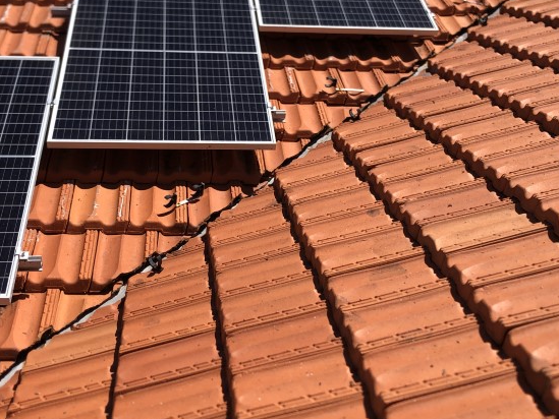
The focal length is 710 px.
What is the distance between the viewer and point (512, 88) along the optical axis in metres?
5.42

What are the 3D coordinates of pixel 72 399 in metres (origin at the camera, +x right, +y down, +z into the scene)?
(-1.13, 1.03, 3.84)

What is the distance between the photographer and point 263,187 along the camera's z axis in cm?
538

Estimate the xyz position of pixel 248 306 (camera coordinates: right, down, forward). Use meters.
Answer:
(-0.18, 0.55, 4.06)

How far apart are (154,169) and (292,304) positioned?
6.52ft

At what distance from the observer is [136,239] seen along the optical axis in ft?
16.3

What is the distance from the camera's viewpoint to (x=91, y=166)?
5412 mm

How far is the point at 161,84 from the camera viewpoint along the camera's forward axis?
5667 mm

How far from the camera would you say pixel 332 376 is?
3.35 metres

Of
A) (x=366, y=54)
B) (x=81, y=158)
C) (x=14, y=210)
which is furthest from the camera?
(x=366, y=54)

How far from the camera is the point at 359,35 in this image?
6814 millimetres

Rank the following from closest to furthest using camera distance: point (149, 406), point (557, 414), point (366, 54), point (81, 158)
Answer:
point (557, 414), point (149, 406), point (81, 158), point (366, 54)

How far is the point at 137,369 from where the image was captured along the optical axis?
3.85m

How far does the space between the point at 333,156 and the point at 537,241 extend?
207cm

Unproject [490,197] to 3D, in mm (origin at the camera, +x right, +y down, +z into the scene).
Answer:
(1245, -73, 4265)

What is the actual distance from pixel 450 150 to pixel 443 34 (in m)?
2.45

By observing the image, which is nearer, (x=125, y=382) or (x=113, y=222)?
(x=125, y=382)

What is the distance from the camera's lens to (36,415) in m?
3.80

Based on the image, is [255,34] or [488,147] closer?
[488,147]

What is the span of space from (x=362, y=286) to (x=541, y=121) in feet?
6.45

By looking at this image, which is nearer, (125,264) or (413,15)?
(125,264)

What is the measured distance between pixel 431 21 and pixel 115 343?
14.3ft

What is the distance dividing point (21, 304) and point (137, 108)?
1770 millimetres
